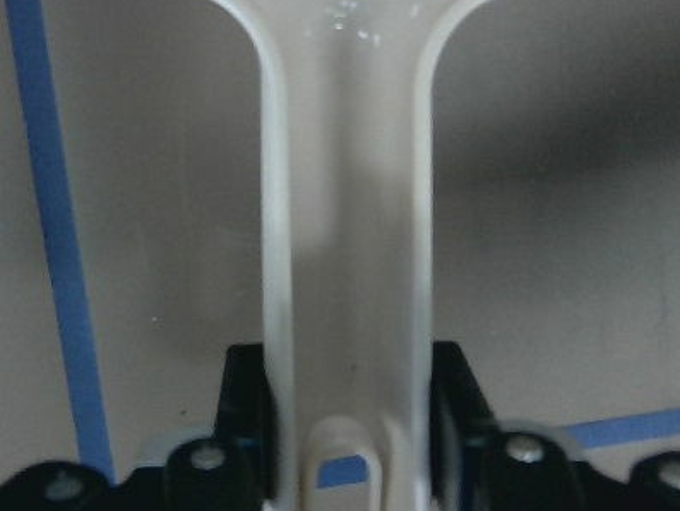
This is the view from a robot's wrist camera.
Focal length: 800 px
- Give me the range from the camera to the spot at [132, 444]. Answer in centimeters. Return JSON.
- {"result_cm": 25.4}
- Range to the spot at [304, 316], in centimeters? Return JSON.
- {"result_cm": 15.3}
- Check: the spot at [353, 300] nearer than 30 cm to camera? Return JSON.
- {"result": true}
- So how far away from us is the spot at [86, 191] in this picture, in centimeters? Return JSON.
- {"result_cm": 23.1}
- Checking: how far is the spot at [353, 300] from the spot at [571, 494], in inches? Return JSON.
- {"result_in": 2.4}
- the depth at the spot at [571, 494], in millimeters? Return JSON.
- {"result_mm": 105}
